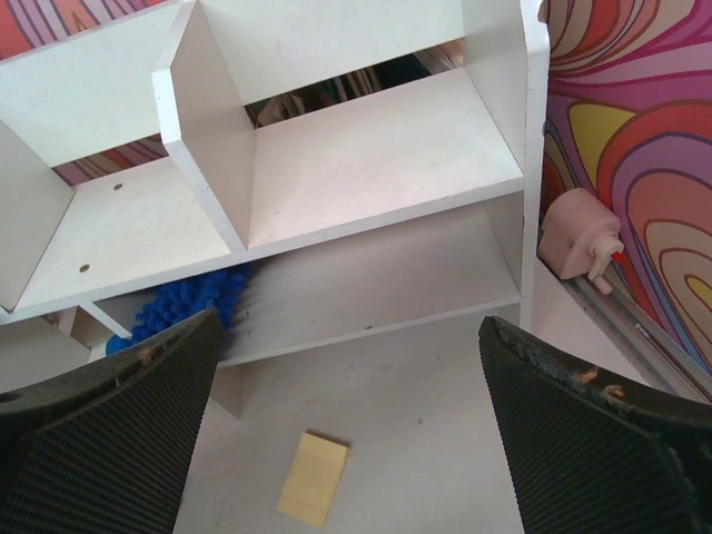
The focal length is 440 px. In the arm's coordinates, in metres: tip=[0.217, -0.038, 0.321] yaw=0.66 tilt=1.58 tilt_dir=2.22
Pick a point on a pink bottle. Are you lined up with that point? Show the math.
Pink bottle: pixel (580, 244)
Going straight down, the gripper lands at: (451, 519)
Error right in the picture ≈ 0.173 m
Error up in the picture ≈ 0.237 m
Picture right, in the arm's axes = (cos(yaw), sin(yaw)) = (cos(0.66), sin(0.66)) = (0.790, 0.613)
Picture up, in the arm's axes = (-sin(yaw), cos(yaw)) = (-0.613, 0.790)
Move = error right × picture right + error up × picture up = 0.173 × (0.790, 0.613) + 0.237 × (-0.613, 0.790) = (-0.009, 0.293) m
Goal = tip + move = (0.217, -0.038) + (-0.009, 0.293) = (0.208, 0.255) m
Length of the move = √((-0.009)² + 0.293²) = 0.293 m
Lined up (within 0.02 m)? 0.293 ≥ 0.02, so no
